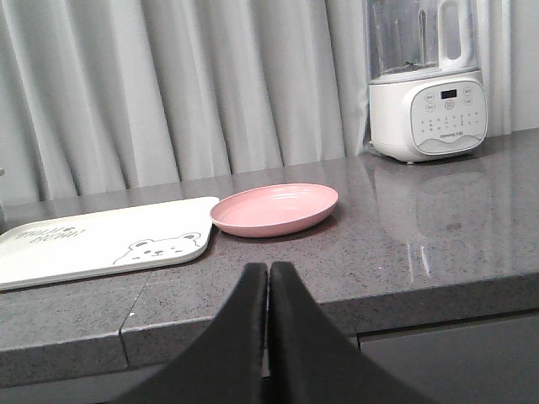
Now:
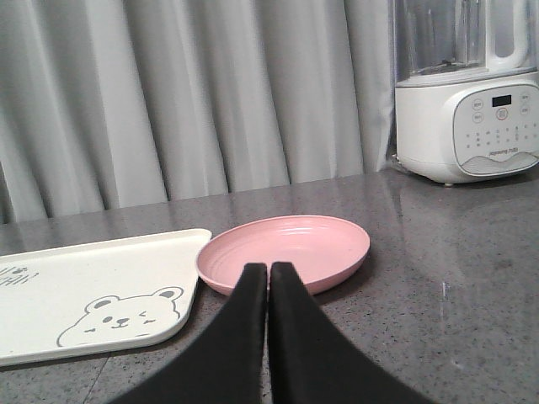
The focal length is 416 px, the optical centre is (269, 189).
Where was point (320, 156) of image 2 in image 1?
[308, 143]
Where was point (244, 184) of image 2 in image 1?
[244, 167]
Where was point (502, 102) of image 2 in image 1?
[449, 95]
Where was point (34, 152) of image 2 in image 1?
[67, 140]
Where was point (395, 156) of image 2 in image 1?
[370, 142]
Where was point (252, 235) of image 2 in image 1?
[251, 199]
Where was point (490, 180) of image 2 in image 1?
[443, 159]
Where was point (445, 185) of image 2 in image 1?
[408, 163]
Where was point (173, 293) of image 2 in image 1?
[193, 236]
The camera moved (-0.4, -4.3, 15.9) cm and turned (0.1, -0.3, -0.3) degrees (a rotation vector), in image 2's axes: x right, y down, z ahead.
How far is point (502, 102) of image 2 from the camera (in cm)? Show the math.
Match in image 1: (449, 95)
Lens distortion: small
With the camera's turn undone = (449, 95) rotated by (-0.1, 0.3, 0.3) degrees = (452, 96)
Parallax in x = 452 − 502 = -50 px
Pixels from centre = 452 − 269 = 183 px
Depth = (focal length × move right − pixels from centre × move ahead) ÷ parallax = (416 × (-0.4) − 183 × 15.9) ÷ (-50) = (-166.4 − 2909.7) ÷ (-50) = -3076.1 ÷ (-50) = 61.5 cm
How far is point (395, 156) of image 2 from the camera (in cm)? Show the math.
Match in image 1: (370, 142)
Lens distortion: small
With the camera's turn undone = (370, 142) rotated by (-0.1, 0.3, 0.3) degrees = (373, 143)
Parallax in x = 373 − 395 = -22 px
Pixels from centre = 373 − 269 = 104 px
Depth = (focal length × move right − pixels from centre × move ahead) ÷ parallax = (416 × (-0.4) − 104 × 15.9) ÷ (-22) = (-166.4 − 1653.6) ÷ (-22) = -1820 ÷ (-22) = 82.7 cm
